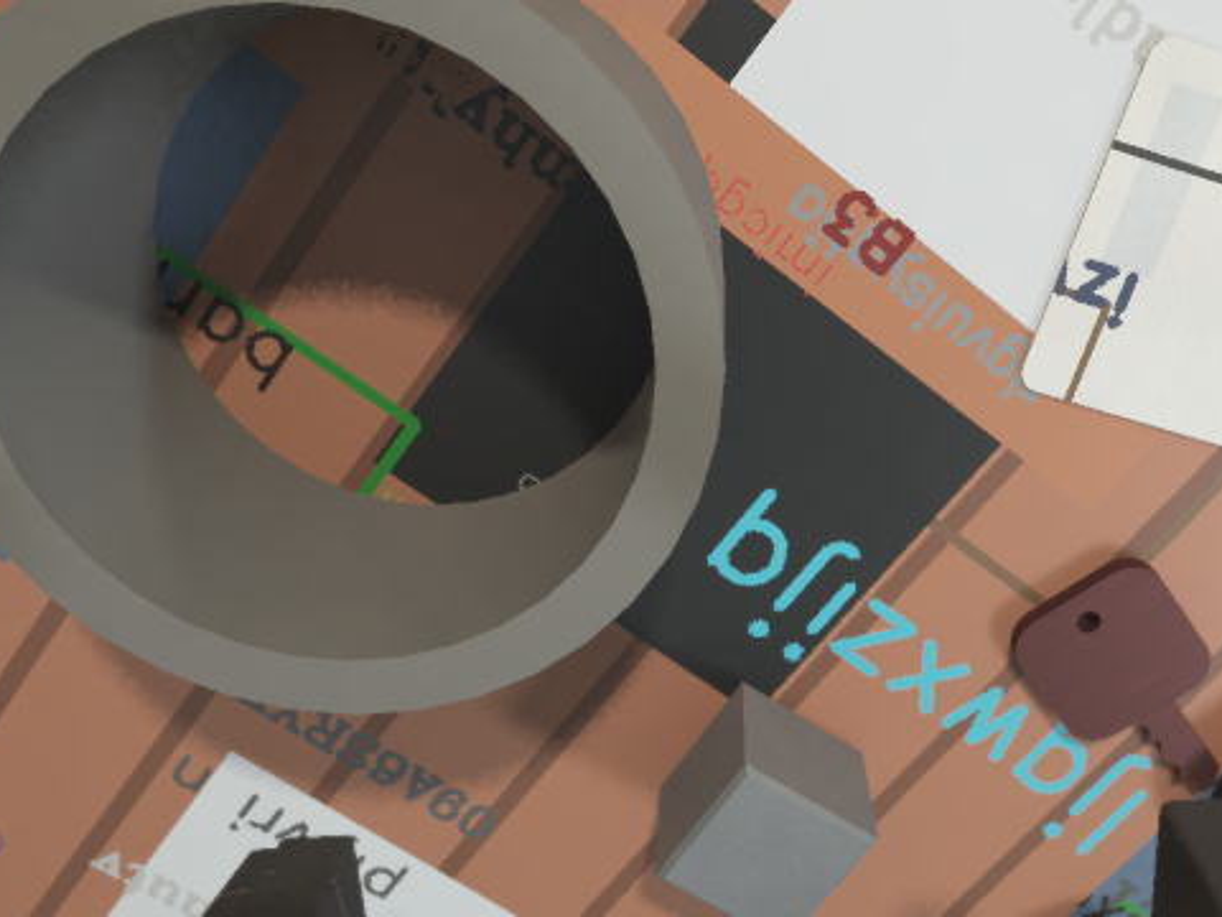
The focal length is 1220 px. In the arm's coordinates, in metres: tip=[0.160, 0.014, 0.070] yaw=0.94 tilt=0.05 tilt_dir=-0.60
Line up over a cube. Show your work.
Cube: pixel (765, 811)
Where the gripper would land: (744, 536)
Offset right in the image ~ 0.002 m
Offset up in the image ~ -0.035 m
Image right, in the arm's axes = (cos(yaw), sin(yaw)) = (cos(0.94), sin(0.94)) = (0.590, 0.808)
Image up, in the arm's axes = (-sin(yaw), cos(yaw)) = (-0.808, 0.590)
Move = offset right * image right + offset up * image up = 0.002 * (0.590, 0.808) + (-0.035) * (-0.808, 0.590) = (0.029, -0.019) m
Goal = tip + move = (0.160, 0.014) + (0.029, -0.019) = (0.189, -0.005) m
Length of the move = sqrt(0.029**2 + (-0.019)**2) = 0.035 m
Lined up already (within 0.02 m)? 0.035 >= 0.02, so no
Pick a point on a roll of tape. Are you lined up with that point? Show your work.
Roll of tape: pixel (176, 477)
Where the gripper would land: (744, 536)
Offset right in the image ~ -0.077 m
Offset up in the image ~ 0.023 m
Image right, in the arm's axes = (cos(yaw), sin(yaw)) = (cos(0.94), sin(0.94)) = (0.590, 0.808)
Image up, in the arm's axes = (-sin(yaw), cos(yaw)) = (-0.808, 0.590)
Move = offset right * image right + offset up * image up = -0.077 * (0.590, 0.808) + 0.023 * (-0.808, 0.590) = (-0.064, -0.049) m
Goal = tip + move = (0.160, 0.014) + (-0.064, -0.049) = (0.096, -0.035) m
Length of the move = sqrt((-0.064)**2 + (-0.049)**2) = 0.081 m
Lined up (within 0.02 m)? 0.081 >= 0.02, so no
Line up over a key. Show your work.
Key: pixel (1118, 663)
Where the gripper would land: (744, 536)
Offset right in the image ~ 0.061 m
Offset up in the image ~ -0.025 m
Image right, in the arm's axes = (cos(yaw), sin(yaw)) = (cos(0.94), sin(0.94)) = (0.590, 0.808)
Image up, in the arm's axes = (-sin(yaw), cos(yaw)) = (-0.808, 0.590)
Move = offset right * image right + offset up * image up = 0.061 * (0.590, 0.808) + (-0.025) * (-0.808, 0.590) = (0.056, 0.035) m
Goal = tip + move = (0.160, 0.014) + (0.056, 0.035) = (0.216, 0.049) m
Length of the move = sqrt(0.056**2 + 0.035**2) = 0.066 m
Lined up already (within 0.02 m)? 0.066 >= 0.02, so no
